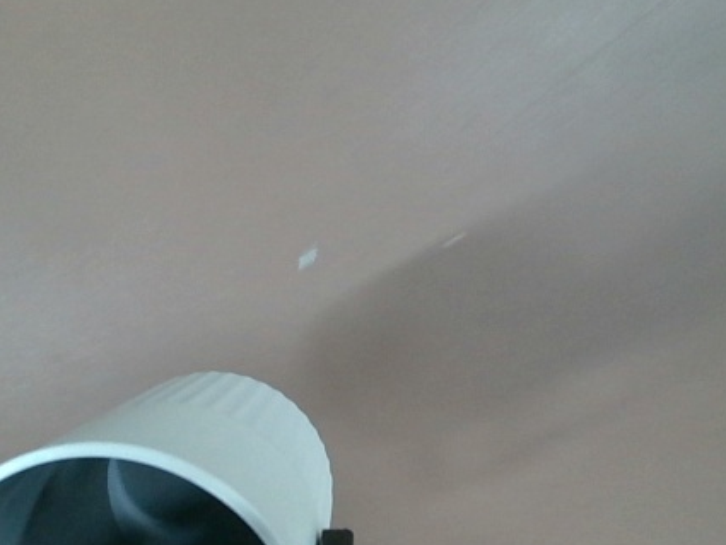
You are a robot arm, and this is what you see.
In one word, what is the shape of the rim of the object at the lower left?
Round
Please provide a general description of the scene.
A white, cup-like object with a ribbed outer surface and a dark interior appears at the lower left, resting against a plain brownish-grey surface. A soft shadow extends across the surface to the right, and two small pale marks are visible near the middle. A small black item is partly visible at the bottom edge.
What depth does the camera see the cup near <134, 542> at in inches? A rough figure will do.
8
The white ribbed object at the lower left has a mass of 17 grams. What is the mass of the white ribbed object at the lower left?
The white ribbed object has a mass of 17 grams.
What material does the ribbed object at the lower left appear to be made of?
It appears to be made of plastic.
